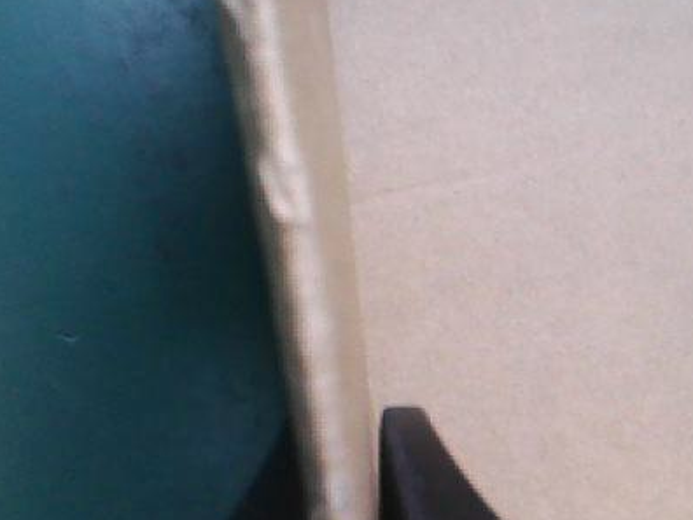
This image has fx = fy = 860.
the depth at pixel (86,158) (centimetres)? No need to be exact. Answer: Roughly 17 cm
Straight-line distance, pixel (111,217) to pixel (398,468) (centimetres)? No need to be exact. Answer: Roughly 10 cm
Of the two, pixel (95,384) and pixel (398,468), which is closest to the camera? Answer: Pixel (398,468)
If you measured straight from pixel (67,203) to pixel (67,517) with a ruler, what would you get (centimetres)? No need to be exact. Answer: Roughly 7 cm
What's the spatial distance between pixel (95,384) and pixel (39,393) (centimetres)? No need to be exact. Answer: Roughly 1 cm
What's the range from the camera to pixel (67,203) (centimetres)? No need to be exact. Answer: Roughly 18 cm
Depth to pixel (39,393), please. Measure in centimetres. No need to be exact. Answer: Roughly 18 cm
